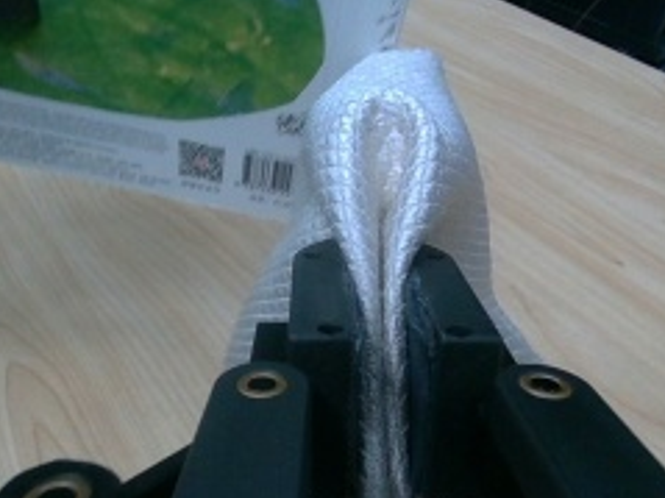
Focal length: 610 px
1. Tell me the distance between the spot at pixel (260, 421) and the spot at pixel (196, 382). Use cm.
about 22.0 centimeters
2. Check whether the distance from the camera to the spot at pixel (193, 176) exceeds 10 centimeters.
yes
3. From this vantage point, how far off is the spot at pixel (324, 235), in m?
about 0.110 meters
